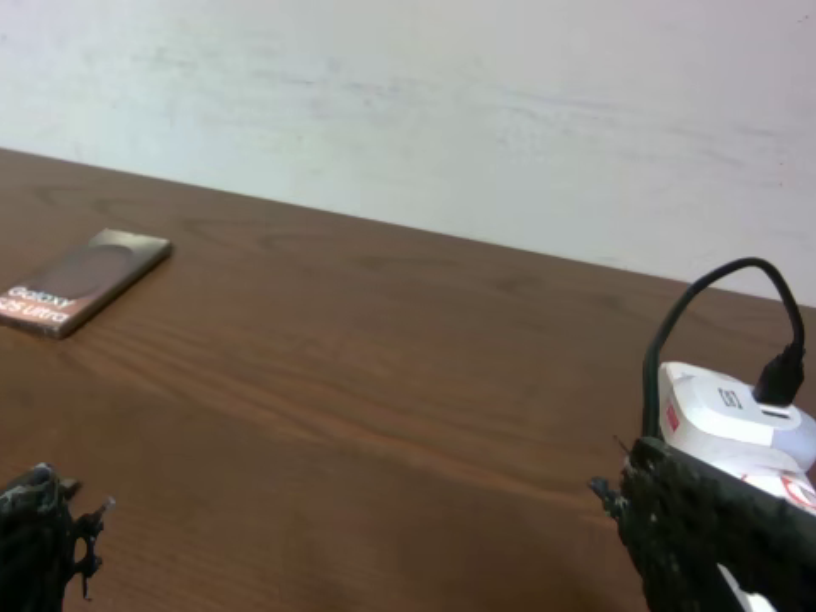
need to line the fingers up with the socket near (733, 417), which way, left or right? right
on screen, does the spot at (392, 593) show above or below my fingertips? below
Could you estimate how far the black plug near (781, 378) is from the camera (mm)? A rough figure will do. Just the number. 292
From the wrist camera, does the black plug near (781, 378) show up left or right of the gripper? right
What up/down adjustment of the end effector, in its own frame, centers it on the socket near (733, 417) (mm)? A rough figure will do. 107 down
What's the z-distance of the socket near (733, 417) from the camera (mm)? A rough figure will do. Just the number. 295
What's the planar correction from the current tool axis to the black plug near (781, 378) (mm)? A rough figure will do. 241 to the right; 87 down
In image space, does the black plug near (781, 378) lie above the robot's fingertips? yes
